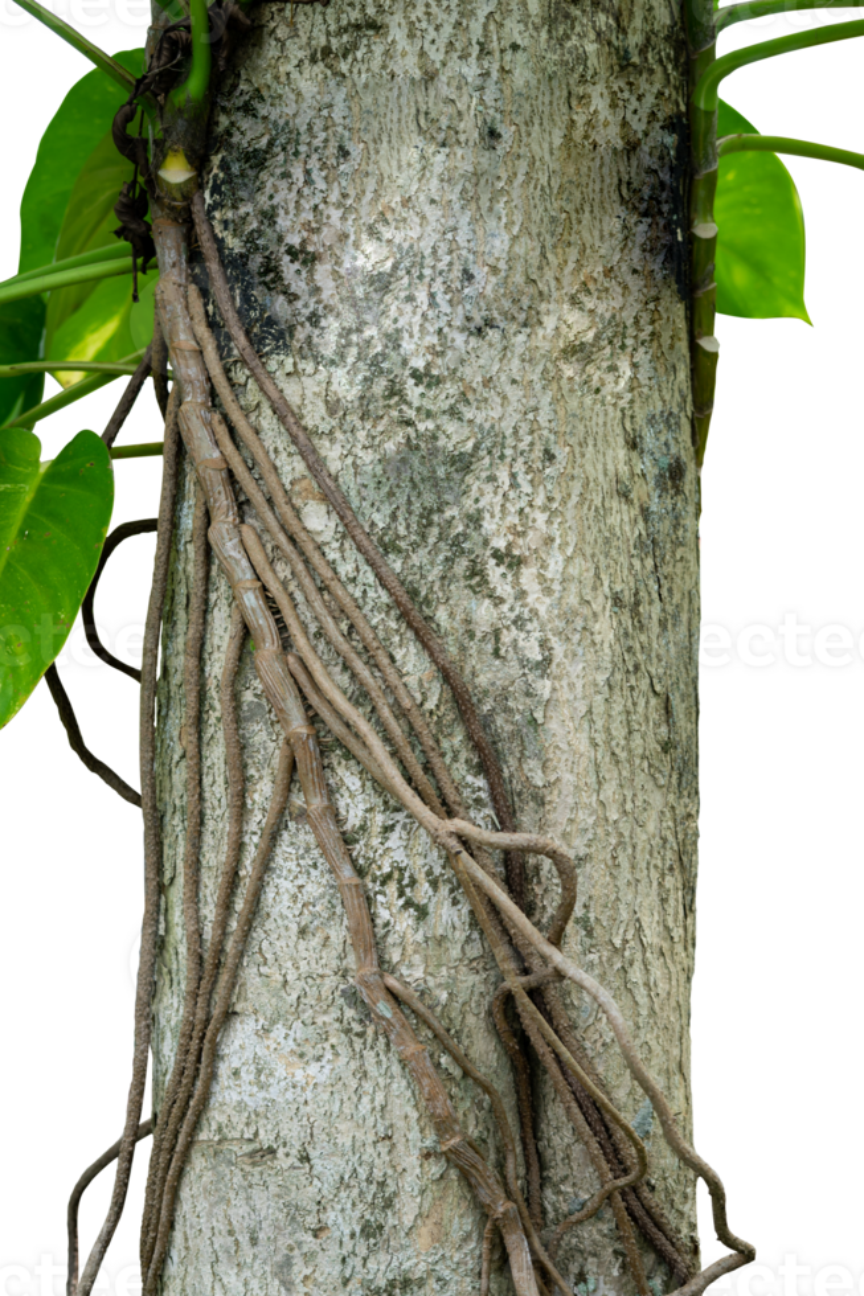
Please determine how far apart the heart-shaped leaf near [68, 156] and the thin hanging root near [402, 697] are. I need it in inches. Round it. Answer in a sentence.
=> The Euclidean distance from the heart-shaped leaf near [68, 156] to the thin hanging root near [402, 697] measures 16in.
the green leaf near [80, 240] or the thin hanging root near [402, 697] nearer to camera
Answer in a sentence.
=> Of the green leaf near [80, 240] and the thin hanging root near [402, 697], the lower depth value goes to the thin hanging root.
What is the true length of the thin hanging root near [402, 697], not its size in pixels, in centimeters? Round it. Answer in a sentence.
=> The length of the thin hanging root near [402, 697] is about 47cm.
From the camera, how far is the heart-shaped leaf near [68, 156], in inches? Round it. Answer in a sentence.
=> Relative to the camera, the heart-shaped leaf near [68, 156] sits at a depth of 41in.
